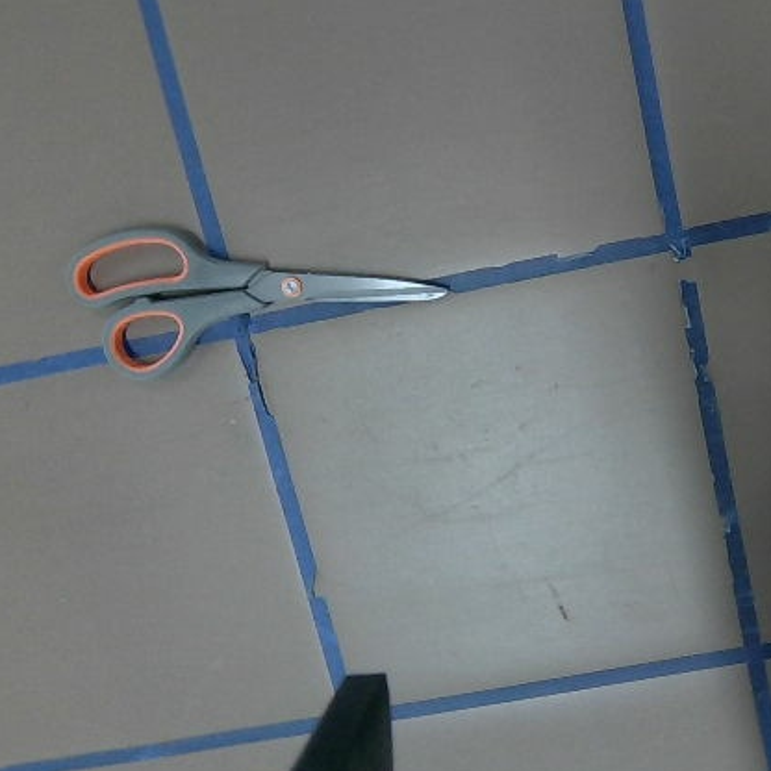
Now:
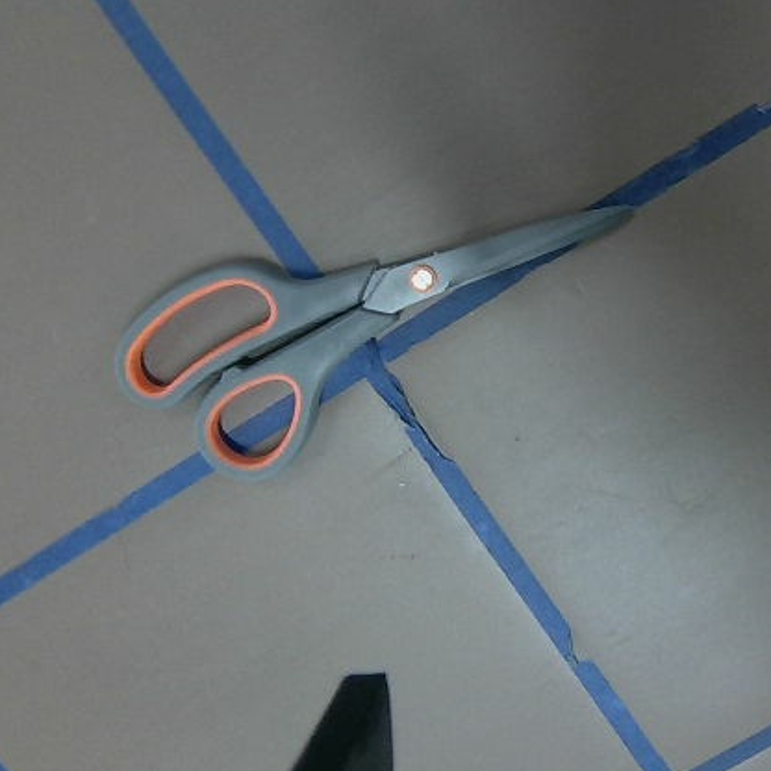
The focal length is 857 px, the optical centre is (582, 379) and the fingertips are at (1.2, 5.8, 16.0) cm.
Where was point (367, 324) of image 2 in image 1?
[244, 303]
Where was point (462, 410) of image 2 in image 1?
[292, 386]
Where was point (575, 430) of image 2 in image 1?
[365, 429]
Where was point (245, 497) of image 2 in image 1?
[122, 389]
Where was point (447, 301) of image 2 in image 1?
[305, 308]
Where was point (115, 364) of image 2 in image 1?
[69, 266]
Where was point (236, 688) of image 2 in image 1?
[69, 520]
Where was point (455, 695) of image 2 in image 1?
[219, 585]
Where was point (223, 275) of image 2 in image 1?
[162, 235]
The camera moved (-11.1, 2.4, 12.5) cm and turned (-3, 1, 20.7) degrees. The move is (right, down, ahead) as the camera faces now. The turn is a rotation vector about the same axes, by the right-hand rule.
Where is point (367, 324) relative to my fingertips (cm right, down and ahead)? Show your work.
Same point in image 1: (244, 303)
Lens distortion: small
Corrected for the turn = (244, 303) rotated by (3, -1, -20.7) degrees = (213, 386)
Shift in x = 213 − 367 = -154 px
Pixels from centre = 213 − 582 = -369 px
Depth = (focal length × move right − pixels from centre × move ahead) ÷ shift = (857 × (-11.1) − (-369) × 12.5) ÷ (-154) = (-9512.7 − (-4612.5)) ÷ (-154) = -4900.2 ÷ (-154) = 31.8 cm
Right of the camera = (x − centre x) × depth ÷ focal length = (367 − 582) × 31.8 ÷ 857 = -8.0 cm
Down from the camera = (y − centre y) × depth ÷ focal length = (324 − 379) × 31.8 ÷ 857 = -2.0 cm
From the fingertips = (right, down, depth) − fingertips = (-8.0, -2.0, 31.8) − (1.2, 5.8, 16.0) = (-9.2, -7.8, 15.8) cm
Would the fingertips close on that exact spot? no
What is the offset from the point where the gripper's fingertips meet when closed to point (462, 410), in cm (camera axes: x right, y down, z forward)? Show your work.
Same point in image 1: (292, 386)
Lens distortion: small
Corrected for the turn = (292, 386) rotated by (3, -1, -20.7) degrees = (290, 447)
Shift in x = 290 − 462 = -172 px
Pixels from centre = 290 − 582 = -292 px
Depth = (focal length × move right − pixels from centre × move ahead) ÷ shift = (857 × (-11.1) − (-292) × 12.5) ÷ (-172) = (-9512.7 − (-3650)) ÷ (-172) = -5862.7 ÷ (-172) = 34.1 cm
Right of the camera = (x − centre x) × depth ÷ focal length = (462 − 582) × 34.1 ÷ 857 = -4.8 cm
Down from the camera = (y − centre y) × depth ÷ focal length = (410 − 379) × 34.1 ÷ 857 = 1.2 cm
From the fingertips = (right, down, depth) − fingertips = (-4.8, 1.2, 34.1) − (1.2, 5.8, 16.0) = (-6.0, -4.6, 18.1) cm
Would the fingertips close on that exact spot? no
